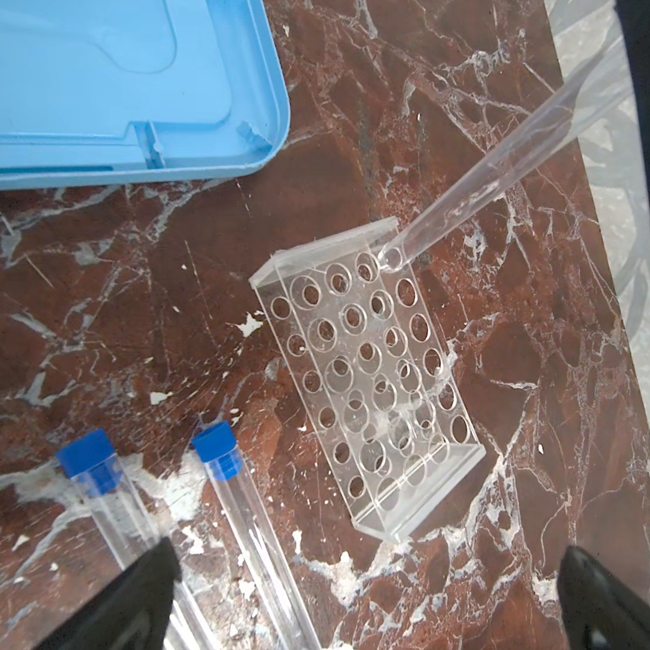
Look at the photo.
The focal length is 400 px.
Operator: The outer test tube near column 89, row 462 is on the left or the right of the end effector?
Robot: Left for the outer test tube near column 89, row 462.
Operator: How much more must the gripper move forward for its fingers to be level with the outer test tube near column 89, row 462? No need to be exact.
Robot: 5cm from the fingertips.
